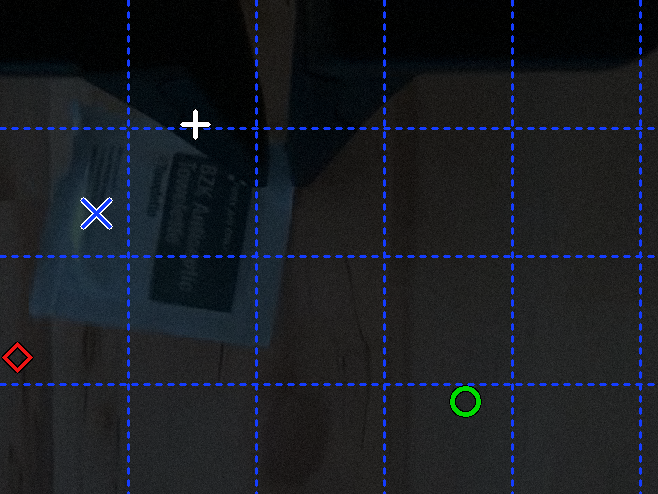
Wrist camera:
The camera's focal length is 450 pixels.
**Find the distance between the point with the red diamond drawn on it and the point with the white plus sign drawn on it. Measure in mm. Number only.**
83

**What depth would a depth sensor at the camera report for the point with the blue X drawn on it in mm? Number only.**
102

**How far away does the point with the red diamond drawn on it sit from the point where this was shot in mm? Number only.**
110

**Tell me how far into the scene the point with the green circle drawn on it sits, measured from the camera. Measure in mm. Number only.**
105

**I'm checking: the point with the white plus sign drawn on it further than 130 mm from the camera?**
nope

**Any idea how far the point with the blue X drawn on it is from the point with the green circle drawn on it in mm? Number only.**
97

